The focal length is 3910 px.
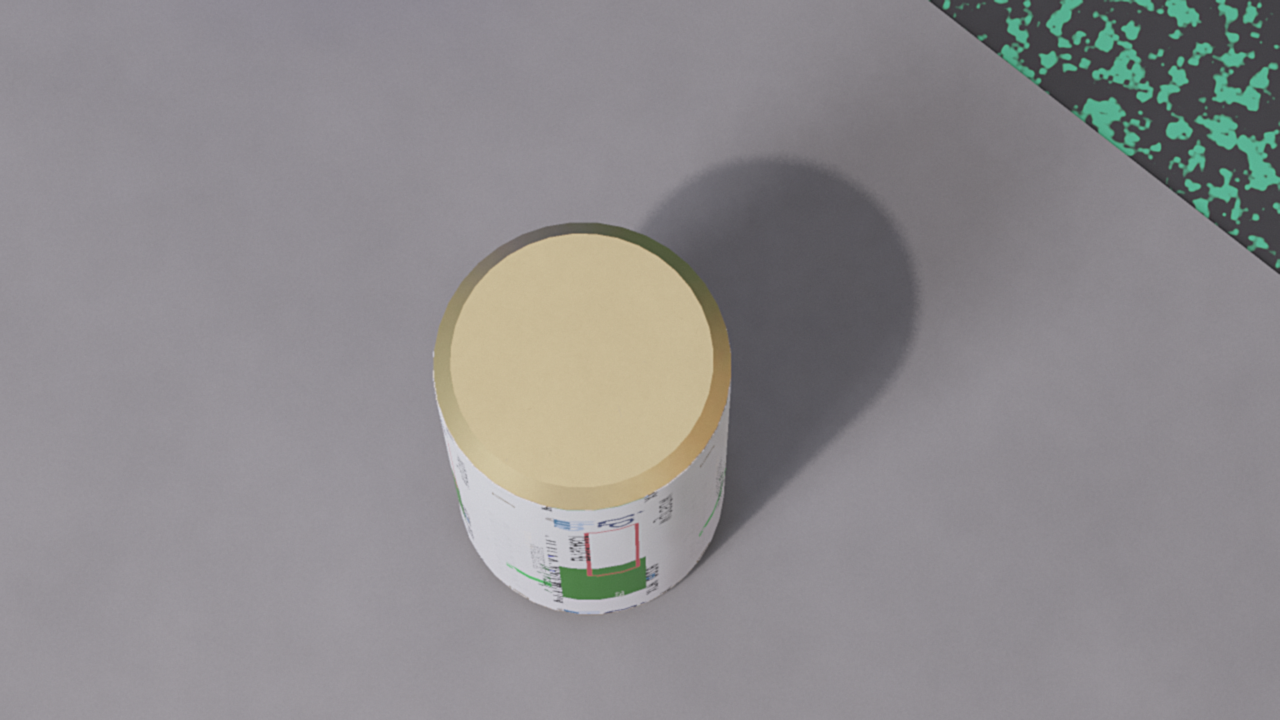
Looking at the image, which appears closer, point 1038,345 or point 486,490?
point 486,490

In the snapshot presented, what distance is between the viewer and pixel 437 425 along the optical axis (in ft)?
3.23

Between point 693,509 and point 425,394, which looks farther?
point 425,394

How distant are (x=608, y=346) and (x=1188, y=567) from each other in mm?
189

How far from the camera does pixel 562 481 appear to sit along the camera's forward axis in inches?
33.61

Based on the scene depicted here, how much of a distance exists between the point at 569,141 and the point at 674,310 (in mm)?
148

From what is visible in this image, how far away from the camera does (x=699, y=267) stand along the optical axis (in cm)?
99.4

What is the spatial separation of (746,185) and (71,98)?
175 millimetres

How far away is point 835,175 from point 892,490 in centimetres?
8.4

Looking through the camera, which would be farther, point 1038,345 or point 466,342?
point 1038,345

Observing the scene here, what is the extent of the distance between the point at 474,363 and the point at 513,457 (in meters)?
0.02

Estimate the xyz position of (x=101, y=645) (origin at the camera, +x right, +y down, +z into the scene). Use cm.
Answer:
(-13.3, 7.1, 96.9)

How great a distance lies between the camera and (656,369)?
2.822 feet

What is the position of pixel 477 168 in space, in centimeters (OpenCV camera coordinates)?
(-4.2, -4.9, 100.1)

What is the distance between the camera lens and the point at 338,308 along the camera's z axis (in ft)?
3.25

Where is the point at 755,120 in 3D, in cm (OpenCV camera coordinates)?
(3.0, -6.2, 100.4)

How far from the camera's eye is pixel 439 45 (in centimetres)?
101.0

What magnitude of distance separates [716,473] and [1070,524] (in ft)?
0.37

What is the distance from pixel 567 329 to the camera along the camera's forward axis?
2.830 feet

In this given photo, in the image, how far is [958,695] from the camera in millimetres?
964

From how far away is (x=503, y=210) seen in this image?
998 mm
